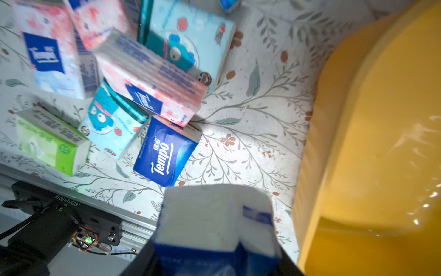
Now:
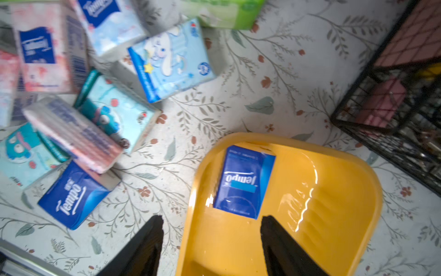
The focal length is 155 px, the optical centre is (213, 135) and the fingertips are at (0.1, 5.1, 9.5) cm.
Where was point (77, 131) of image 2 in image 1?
[154, 71]
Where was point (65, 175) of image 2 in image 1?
[150, 135]
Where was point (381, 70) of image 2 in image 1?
out of view
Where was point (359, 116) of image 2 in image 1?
out of view
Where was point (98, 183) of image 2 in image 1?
[184, 137]
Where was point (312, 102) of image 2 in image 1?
out of view
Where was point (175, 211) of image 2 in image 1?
[267, 155]
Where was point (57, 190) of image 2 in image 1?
[147, 152]
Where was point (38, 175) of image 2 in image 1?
[126, 142]
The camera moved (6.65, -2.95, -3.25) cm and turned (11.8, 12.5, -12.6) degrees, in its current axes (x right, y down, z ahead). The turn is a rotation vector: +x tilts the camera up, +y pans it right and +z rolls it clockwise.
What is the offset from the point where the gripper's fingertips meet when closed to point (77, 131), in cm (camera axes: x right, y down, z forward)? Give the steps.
Match in image 1: (154, 71)
Lens distortion: small
Without the rotation = (154, 71) rotated by (-11.8, -12.5, 12.6) degrees = (131, 86)
Disparity in x = 131 - 77 = 54 px
Pixels from centre = 131 - 213 = -82 px
Depth = (focal length × move right - pixels from centre × move ahead) / disparity = (155 × 6.65 - (-82) × (-3.25)) / 54 = (1030.75 - 266.5) / 54 = 764.25 / 54 = 14.2 cm
Right of the camera = (x - centre x) × depth / focal length = (77 - 213) × 14.2 / 155 = -12.5 cm
Down from the camera = (y - centre y) × depth / focal length = (131 - 135) × 14.2 / 155 = -0.4 cm
Offset = (right, down, depth) - fingertips = (-12.5, -0.4, 14.2) - (0.1, 5.1, 9.5) = (-12.6, -5.5, 4.7) cm
Would the fingertips close on that exact spot? no
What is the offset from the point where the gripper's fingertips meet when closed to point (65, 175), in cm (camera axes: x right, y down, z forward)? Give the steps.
Match in image 1: (150, 135)
Lens distortion: small
Without the rotation = (150, 135) rotated by (-11.8, -12.5, 12.6) degrees = (103, 149)
Disparity in x = 103 - 65 = 38 px
Pixels from centre = 103 - 213 = -110 px
Depth = (focal length × move right - pixels from centre × move ahead) / disparity = (155 × 6.65 - (-110) × (-3.25)) / 38 = (1030.75 - 357.5) / 38 = 673.25 / 38 = 17.7 cm
Right of the camera ≈ -17.0 cm
Down from the camera ≈ 4.4 cm
Offset = (right, down, depth) - fingertips = (-17.0, 4.4, 17.7) - (0.1, 5.1, 9.5) = (-17.1, -0.7, 8.2) cm
Would the fingertips close on that exact spot? no
